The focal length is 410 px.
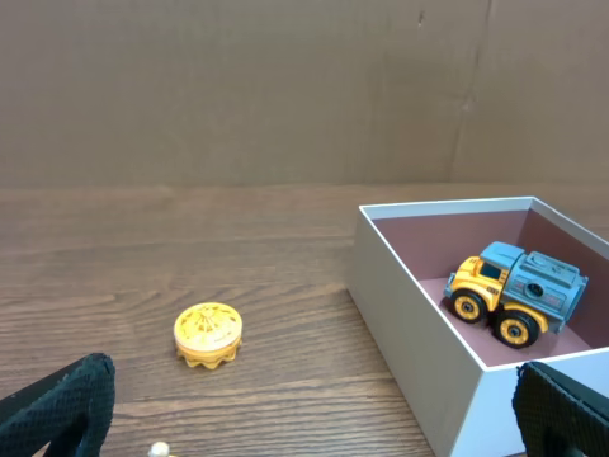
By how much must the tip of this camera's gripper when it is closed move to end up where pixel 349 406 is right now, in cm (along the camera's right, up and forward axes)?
(3.0, -9.2, 19.5)

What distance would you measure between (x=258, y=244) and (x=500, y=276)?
0.255m

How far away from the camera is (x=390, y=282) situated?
1.016 feet

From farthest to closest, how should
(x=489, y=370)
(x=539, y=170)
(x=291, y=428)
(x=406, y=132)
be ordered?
(x=539, y=170) > (x=406, y=132) > (x=291, y=428) > (x=489, y=370)

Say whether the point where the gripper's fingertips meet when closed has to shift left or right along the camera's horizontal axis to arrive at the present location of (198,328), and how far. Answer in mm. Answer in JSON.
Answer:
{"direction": "left", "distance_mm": 82}

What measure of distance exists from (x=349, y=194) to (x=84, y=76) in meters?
0.377

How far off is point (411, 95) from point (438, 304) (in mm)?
331

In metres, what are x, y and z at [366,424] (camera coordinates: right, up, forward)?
(0.042, -0.134, 0.278)

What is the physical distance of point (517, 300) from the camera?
33.7 cm

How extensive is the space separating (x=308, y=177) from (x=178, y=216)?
0.206 m

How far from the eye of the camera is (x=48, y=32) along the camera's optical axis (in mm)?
483

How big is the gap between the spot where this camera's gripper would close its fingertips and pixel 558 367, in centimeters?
18.8

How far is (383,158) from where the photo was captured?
24.85 inches

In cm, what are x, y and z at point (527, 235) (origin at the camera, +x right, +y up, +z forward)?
(22.8, -0.7, 41.2)

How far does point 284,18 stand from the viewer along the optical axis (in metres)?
0.516

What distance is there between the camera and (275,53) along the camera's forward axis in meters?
0.535

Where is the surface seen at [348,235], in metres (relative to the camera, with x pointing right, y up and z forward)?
(0.054, -0.008, 0.503)

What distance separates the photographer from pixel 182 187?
597 mm

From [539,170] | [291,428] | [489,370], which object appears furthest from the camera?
[539,170]

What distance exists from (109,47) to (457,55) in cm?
45.7

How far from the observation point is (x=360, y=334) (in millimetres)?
355

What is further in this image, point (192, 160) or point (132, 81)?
point (192, 160)

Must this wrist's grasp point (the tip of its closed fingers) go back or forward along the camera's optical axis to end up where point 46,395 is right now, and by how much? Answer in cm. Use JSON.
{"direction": "back", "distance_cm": 2.2}

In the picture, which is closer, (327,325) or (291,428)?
(291,428)

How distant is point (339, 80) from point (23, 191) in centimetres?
45.0

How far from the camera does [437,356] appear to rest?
249 mm

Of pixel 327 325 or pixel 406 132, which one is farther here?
pixel 406 132
